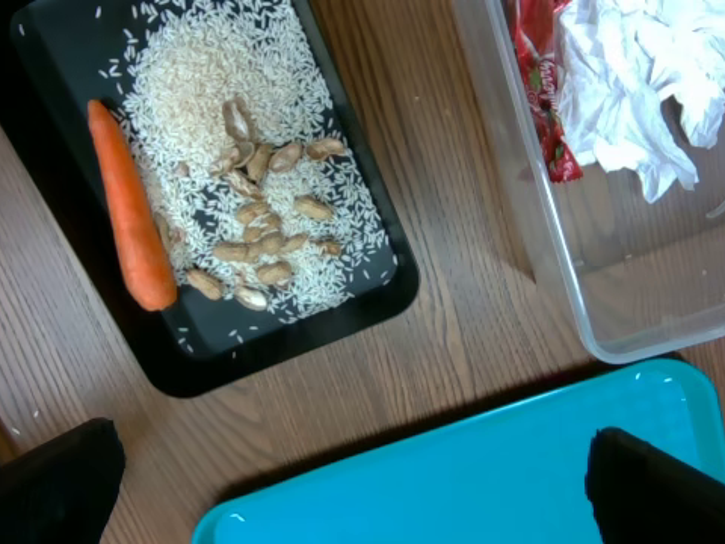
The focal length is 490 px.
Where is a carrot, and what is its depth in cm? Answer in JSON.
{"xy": [145, 263], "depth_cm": 30.9}
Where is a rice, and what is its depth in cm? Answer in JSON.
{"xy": [225, 52], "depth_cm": 29.7}
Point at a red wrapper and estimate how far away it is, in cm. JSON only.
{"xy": [527, 35], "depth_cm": 27.3}
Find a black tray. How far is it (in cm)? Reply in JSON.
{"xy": [195, 363], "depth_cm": 35.2}
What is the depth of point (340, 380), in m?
0.361
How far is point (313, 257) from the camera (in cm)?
33.2
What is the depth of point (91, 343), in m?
0.348
